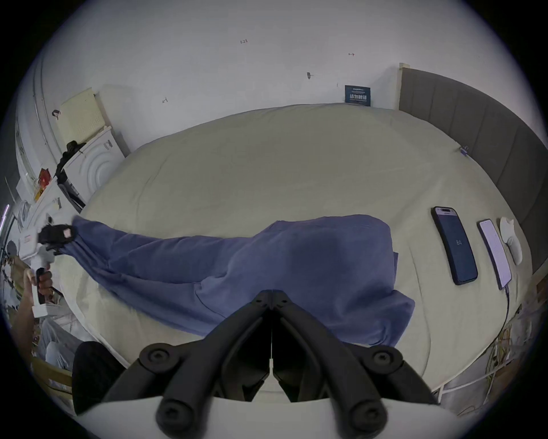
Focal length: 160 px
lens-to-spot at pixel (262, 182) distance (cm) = 31.2
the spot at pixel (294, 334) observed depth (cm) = 6.0
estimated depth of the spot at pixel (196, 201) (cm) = 31.1
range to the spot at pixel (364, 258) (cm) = 13.2
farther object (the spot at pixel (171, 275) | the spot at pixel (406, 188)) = spot at pixel (406, 188)
